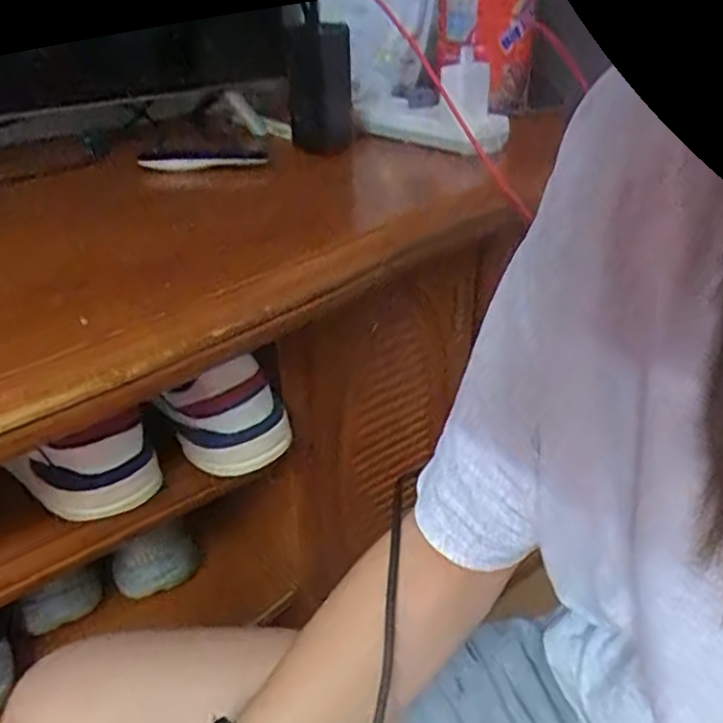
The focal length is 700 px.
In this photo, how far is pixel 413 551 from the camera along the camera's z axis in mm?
374

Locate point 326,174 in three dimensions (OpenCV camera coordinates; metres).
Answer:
(-0.038, -0.202, 0.756)

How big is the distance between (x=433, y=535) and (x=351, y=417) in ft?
1.138

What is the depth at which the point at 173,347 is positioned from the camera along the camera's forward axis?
0.435 m

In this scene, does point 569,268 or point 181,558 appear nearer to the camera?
point 569,268

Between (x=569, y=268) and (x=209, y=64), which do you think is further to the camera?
(x=209, y=64)

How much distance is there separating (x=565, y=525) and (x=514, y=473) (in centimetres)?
3.3

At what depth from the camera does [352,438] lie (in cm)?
72.6

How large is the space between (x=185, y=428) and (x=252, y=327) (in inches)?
6.05

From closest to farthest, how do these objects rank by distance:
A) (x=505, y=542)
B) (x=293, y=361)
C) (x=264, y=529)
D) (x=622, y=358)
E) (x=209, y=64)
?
1. (x=622, y=358)
2. (x=505, y=542)
3. (x=293, y=361)
4. (x=264, y=529)
5. (x=209, y=64)

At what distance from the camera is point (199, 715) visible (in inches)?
16.80

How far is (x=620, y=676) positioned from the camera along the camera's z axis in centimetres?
39.1

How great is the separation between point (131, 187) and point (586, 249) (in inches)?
28.21

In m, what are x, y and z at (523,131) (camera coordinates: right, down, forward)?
(0.217, -0.309, 0.943)

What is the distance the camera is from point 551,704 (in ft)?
1.363

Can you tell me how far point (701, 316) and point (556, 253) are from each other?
0.216 feet

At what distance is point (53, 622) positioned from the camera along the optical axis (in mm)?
681

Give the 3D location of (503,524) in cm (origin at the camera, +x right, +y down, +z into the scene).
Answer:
(7.0, 8.1, 34.7)

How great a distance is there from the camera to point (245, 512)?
733mm

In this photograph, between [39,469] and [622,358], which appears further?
[39,469]

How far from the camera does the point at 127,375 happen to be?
41.2 cm

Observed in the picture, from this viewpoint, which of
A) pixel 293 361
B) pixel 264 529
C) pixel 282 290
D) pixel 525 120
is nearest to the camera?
pixel 282 290

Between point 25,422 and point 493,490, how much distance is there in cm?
25.0
